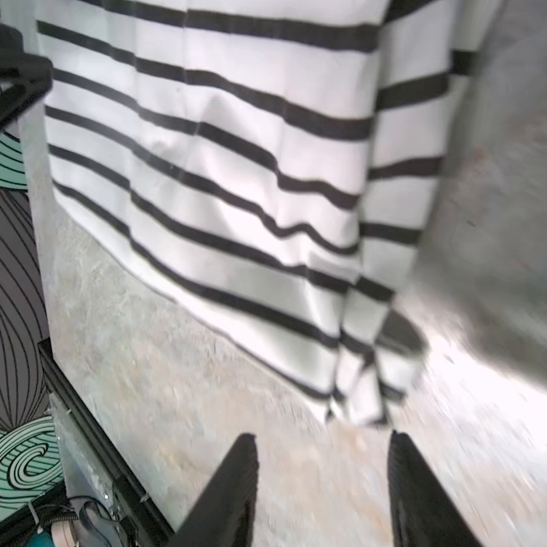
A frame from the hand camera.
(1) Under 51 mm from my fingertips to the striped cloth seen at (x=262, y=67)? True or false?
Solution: false
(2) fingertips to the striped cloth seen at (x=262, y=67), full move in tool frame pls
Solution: 17 mm left, 87 mm up, 64 mm forward
